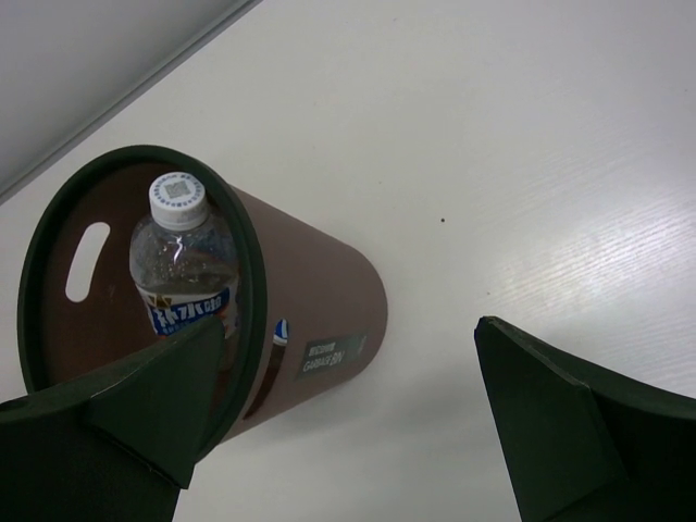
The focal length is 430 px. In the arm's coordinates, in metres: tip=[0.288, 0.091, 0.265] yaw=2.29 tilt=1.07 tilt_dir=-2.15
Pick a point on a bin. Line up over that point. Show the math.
Bin: pixel (317, 317)
Spot straight below the gripper: (480, 330)
Gap right in the picture ≈ -0.074 m
Gap up in the picture ≈ 0.008 m
Picture right, in the arm's axes = (cos(yaw), sin(yaw)) = (cos(2.29), sin(2.29)) = (-0.659, 0.752)
Picture up, in the arm's axes = (-sin(yaw), cos(yaw)) = (-0.752, -0.659)
Move = gap right · picture right + gap up · picture up = -0.074 · (-0.659, 0.752) + 0.008 · (-0.752, -0.659) = (0.043, -0.061) m
Goal = tip + move = (0.288, 0.091) + (0.043, -0.061) = (0.331, 0.030) m
Length of the move = √(0.043² + (-0.061)²) = 0.075 m
Already lined up (within 0.02 m)? 0.075 ≥ 0.02, so no
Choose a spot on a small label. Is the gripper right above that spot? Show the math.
Small label: pixel (332, 353)
Spot straight below the gripper: (480, 330)
Gap right in the picture ≈ -0.085 m
Gap up in the picture ≈ -0.018 m
Picture right, in the arm's axes = (cos(yaw), sin(yaw)) = (cos(2.29), sin(2.29)) = (-0.659, 0.752)
Picture up, in the arm's axes = (-sin(yaw), cos(yaw)) = (-0.752, -0.659)
Move = gap right · picture right + gap up · picture up = -0.085 · (-0.659, 0.752) + (-0.018) · (-0.752, -0.659) = (0.070, -0.052) m
Goal = tip + move = (0.288, 0.091) + (0.070, -0.052) = (0.358, 0.039) m
Length of the move = √(0.070² + (-0.052)²) = 0.087 m
Lined up (within 0.02 m)? 0.087 ≥ 0.02, so no
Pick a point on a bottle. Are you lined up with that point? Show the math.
Bottle: pixel (186, 271)
Spot straight below the gripper: (480, 330)
Gap right in the picture ≈ -0.132 m
Gap up in the picture ≈ 0.034 m
Picture right, in the arm's axes = (cos(yaw), sin(yaw)) = (cos(2.29), sin(2.29)) = (-0.659, 0.752)
Picture up, in the arm's axes = (-sin(yaw), cos(yaw)) = (-0.752, -0.659)
Move = gap right · picture right + gap up · picture up = -0.132 · (-0.659, 0.752) + 0.034 · (-0.752, -0.659) = (0.061, -0.122) m
Goal = tip + move = (0.288, 0.091) + (0.061, -0.122) = (0.349, -0.031) m
Length of the move = √(0.061² + (-0.122)²) = 0.136 m
Lined up (within 0.02 m)? 0.136 ≥ 0.02, so no
